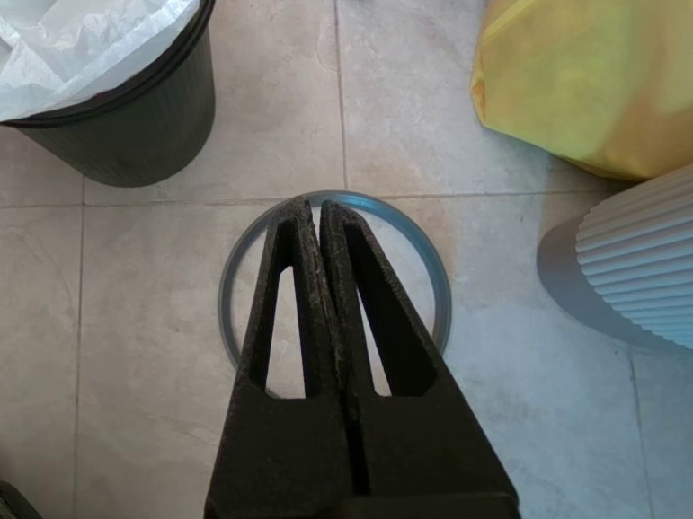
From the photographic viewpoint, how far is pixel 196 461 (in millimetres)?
609

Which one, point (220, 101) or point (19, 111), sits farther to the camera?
point (220, 101)

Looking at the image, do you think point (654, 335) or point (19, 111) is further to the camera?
point (654, 335)

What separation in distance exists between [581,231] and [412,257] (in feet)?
0.58

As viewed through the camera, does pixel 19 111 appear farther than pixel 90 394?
No

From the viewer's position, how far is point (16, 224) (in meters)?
0.62

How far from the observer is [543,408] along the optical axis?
667 mm

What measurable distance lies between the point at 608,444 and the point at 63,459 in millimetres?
601

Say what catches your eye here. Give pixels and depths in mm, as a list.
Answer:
- bin (145, 121): 440 mm

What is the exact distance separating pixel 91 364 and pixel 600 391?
0.57 m

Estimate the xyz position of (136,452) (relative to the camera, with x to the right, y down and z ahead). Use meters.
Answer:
(-0.230, 0.211, 0.601)

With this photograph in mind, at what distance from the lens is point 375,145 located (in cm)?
67.8

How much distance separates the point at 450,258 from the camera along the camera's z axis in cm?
67.3

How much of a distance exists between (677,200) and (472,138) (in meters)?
0.27

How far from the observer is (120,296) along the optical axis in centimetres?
62.2

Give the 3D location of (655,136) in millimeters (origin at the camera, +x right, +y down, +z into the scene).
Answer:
(263, -107, 521)

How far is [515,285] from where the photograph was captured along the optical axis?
67.9 cm

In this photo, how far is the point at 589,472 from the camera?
66.4 centimetres
